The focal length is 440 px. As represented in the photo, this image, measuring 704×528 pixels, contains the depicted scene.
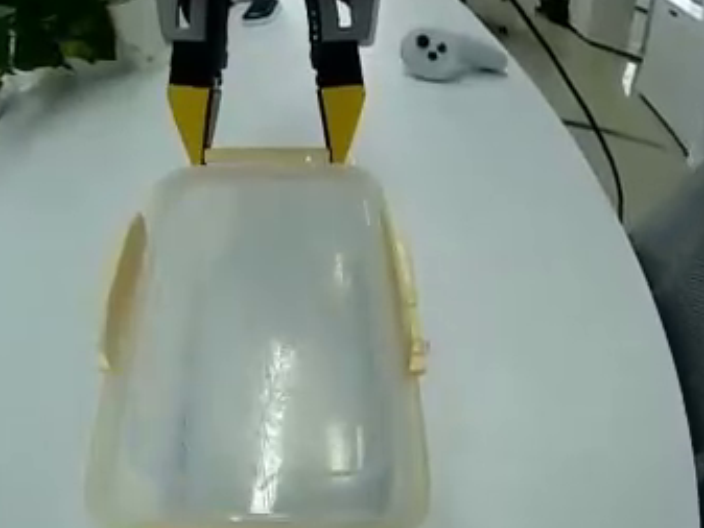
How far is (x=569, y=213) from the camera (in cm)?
33.2

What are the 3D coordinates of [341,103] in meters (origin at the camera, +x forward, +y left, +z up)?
(0.206, 0.002, 0.078)

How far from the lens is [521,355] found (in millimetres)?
248

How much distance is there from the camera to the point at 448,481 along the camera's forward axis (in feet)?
0.655

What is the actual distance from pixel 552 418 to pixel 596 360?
0.183ft

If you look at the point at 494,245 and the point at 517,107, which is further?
the point at 517,107

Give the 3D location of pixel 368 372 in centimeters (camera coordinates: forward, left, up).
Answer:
(21.6, -0.9, -5.3)

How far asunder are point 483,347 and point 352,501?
0.397 feet

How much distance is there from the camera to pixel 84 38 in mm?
459

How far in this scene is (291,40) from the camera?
1.821ft

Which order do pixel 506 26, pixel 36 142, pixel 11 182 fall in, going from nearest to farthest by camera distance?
1. pixel 11 182
2. pixel 36 142
3. pixel 506 26

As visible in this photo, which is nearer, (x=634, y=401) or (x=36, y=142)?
(x=634, y=401)

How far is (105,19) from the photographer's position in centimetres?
45.7

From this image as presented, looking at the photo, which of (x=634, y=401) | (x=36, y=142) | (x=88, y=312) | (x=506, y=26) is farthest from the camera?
(x=506, y=26)

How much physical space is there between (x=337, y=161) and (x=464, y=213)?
136mm

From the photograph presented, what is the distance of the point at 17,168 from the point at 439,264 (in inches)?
18.52

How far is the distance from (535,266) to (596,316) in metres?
0.055

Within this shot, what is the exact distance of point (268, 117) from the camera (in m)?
0.413

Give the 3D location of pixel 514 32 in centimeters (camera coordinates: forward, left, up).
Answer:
(282.6, -127.3, 176.4)

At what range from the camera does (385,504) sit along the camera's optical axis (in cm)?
17.8

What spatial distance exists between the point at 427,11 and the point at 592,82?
94.09 inches

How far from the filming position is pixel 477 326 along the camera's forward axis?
26.0cm
